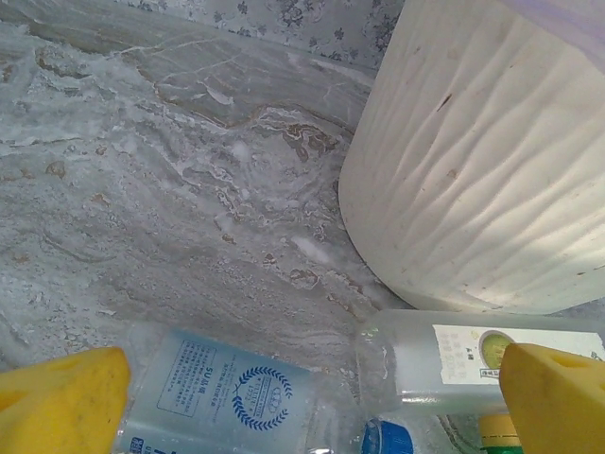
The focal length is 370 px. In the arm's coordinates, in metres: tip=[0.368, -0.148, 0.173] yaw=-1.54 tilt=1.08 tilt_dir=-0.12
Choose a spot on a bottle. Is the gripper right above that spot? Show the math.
Bottle: pixel (425, 361)
Spot straight below the gripper: (254, 419)
Error right in the image: about 0.091 m
Error up in the image: about 0.032 m
Image right, in the arm's axes = (cos(yaw), sin(yaw)) = (cos(-1.54), sin(-1.54)) = (0.031, -1.000)
Image up, in the arm's axes = (-sin(yaw), cos(yaw)) = (1.000, 0.031)
Move = error right * image right + error up * image up = 0.091 * (0.031, -1.000) + 0.032 * (1.000, 0.031) = (0.035, -0.090) m
Goal = tip + move = (0.368, -0.148) + (0.035, -0.090) = (0.403, -0.238) m
Length of the move = sqrt(0.035^2 + (-0.090)^2) = 0.097 m
Lined up (within 0.02 m)? 0.097 >= 0.02, so no
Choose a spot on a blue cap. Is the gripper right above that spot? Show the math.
Blue cap: pixel (385, 437)
Spot straight below the gripper: (254, 419)
Error right in the image: about 0.071 m
Error up in the image: about -0.004 m
Image right, in the arm's axes = (cos(yaw), sin(yaw)) = (cos(-1.54), sin(-1.54)) = (0.031, -1.000)
Image up, in the arm's axes = (-sin(yaw), cos(yaw)) = (1.000, 0.031)
Move = error right * image right + error up * image up = 0.071 * (0.031, -1.000) + (-0.004) * (1.000, 0.031) = (-0.002, -0.071) m
Goal = tip + move = (0.368, -0.148) + (-0.002, -0.071) = (0.366, -0.219) m
Length of the move = sqrt((-0.002)^2 + (-0.071)^2) = 0.071 m
Lined up (within 0.02 m)? 0.071 >= 0.02, so no
